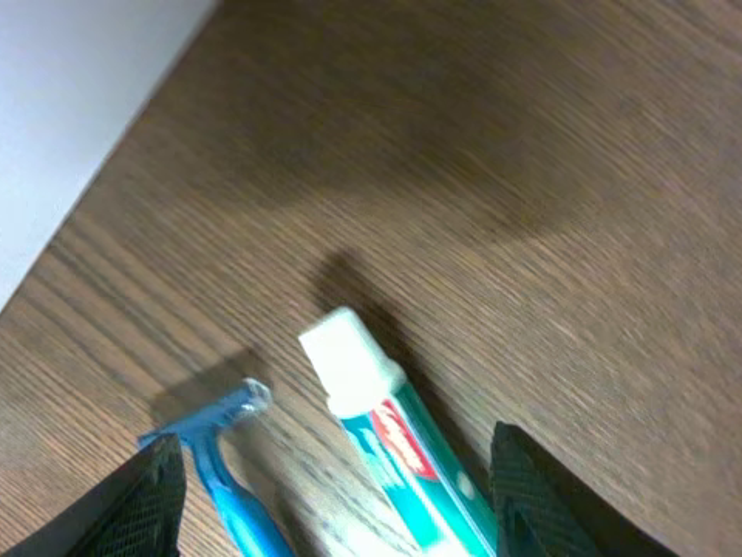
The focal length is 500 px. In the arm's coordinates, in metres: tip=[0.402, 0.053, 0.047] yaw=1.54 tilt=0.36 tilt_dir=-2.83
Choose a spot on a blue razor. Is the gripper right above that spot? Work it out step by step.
Blue razor: pixel (255, 534)
Spot straight below the gripper: (337, 394)
Gap right in the picture ≈ -0.024 m
Gap up in the picture ≈ -0.044 m
Picture right, in the arm's axes = (cos(yaw), sin(yaw)) = (cos(1.54), sin(1.54)) = (0.031, 1.000)
Picture up, in the arm's axes = (-sin(yaw), cos(yaw)) = (-1.000, 0.031)
Move = gap right · picture right + gap up · picture up = -0.024 · (0.031, 1.000) + (-0.044) · (-1.000, 0.031) = (0.043, -0.025) m
New position = tip + move = (0.402, 0.053) + (0.043, -0.025) = (0.445, 0.028) m
Distance to move = √(0.043² + (-0.025)²) = 0.050 m
Lined up (within 0.02 m)? 0.050 ≥ 0.02, so no
